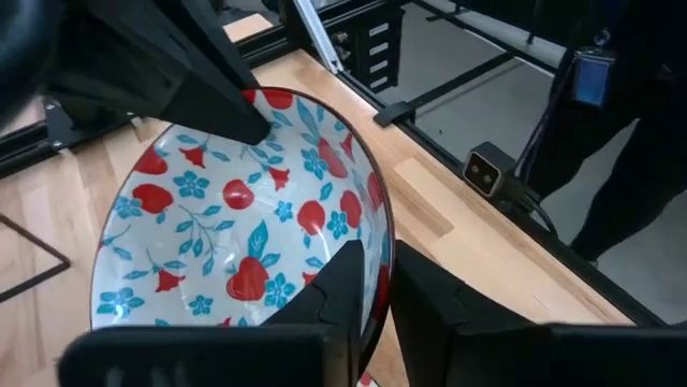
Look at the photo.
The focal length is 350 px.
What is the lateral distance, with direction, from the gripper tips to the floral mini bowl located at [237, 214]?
left: 0.059 metres

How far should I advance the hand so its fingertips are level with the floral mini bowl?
0.049 metres

